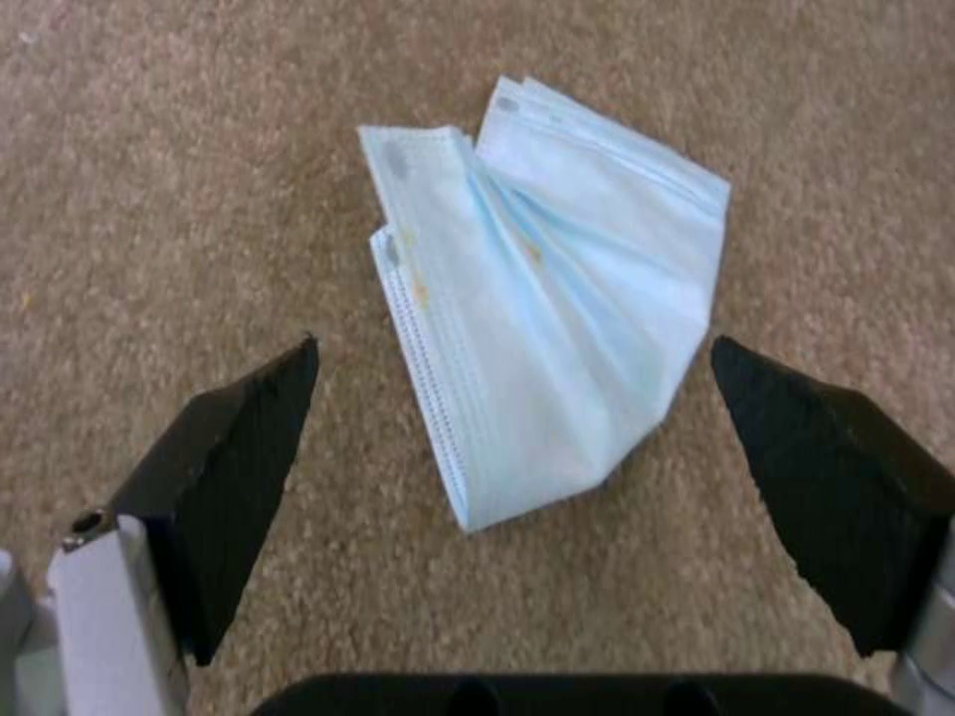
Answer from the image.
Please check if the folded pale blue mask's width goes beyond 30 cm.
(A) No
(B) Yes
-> (A) No
